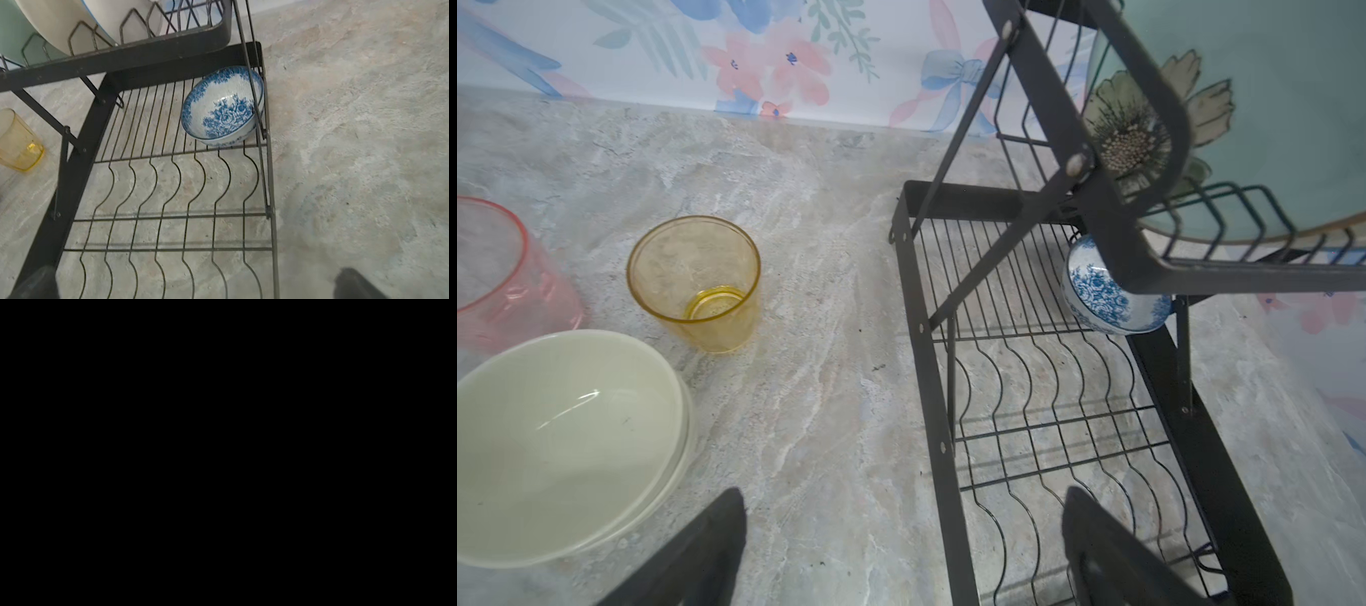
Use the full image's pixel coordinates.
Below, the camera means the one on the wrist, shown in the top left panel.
How far away along the pointing direction is the blue-patterned bowl at pixel <223, 107> from the gripper fingertips?

about 12.9 in

How much lateral travel brings the tool tip in line with the blue-patterned bowl at pixel <223, 107>?

right 1.7 in

